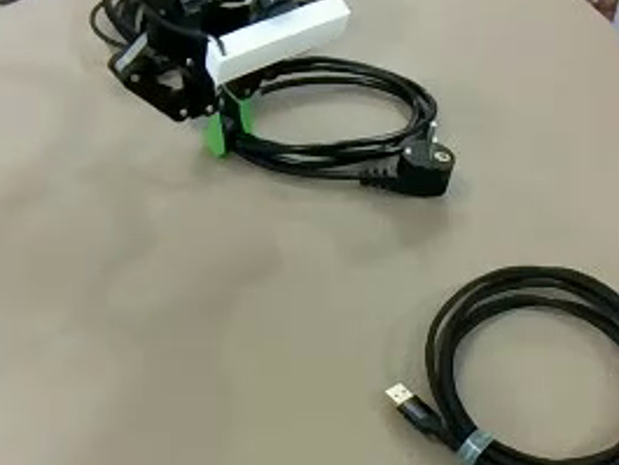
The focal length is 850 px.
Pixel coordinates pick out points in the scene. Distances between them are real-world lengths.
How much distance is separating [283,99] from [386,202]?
0.126m

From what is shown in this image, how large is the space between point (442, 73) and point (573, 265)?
0.657 feet

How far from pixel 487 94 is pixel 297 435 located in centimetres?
32.0

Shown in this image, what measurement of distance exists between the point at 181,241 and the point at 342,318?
11.8 cm

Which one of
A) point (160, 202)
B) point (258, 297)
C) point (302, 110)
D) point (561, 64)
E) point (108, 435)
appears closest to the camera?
point (108, 435)

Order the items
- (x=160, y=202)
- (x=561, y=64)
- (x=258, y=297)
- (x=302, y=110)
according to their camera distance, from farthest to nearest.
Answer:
(x=561, y=64) > (x=302, y=110) > (x=160, y=202) > (x=258, y=297)

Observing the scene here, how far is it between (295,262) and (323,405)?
10.2cm

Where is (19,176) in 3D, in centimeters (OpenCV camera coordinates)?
(-20.6, -4.3, 58.2)

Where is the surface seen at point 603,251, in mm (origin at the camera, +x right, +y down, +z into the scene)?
(196, 10, 543)

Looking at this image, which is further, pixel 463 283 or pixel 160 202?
pixel 160 202

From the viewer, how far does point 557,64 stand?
0.668 meters

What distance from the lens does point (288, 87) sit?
0.640 meters

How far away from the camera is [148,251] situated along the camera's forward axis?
1.762ft

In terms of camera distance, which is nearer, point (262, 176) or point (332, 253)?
point (332, 253)

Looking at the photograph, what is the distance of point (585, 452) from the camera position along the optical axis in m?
0.449

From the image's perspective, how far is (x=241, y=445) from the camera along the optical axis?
451 millimetres

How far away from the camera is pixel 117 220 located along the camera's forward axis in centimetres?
55.4

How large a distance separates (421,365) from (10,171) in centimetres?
32.1

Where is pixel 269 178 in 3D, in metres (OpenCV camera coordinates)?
(-0.027, -0.037, 0.578)

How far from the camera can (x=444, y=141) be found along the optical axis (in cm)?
60.5

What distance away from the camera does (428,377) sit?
0.468 metres

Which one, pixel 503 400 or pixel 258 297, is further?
pixel 258 297

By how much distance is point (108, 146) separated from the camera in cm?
59.8
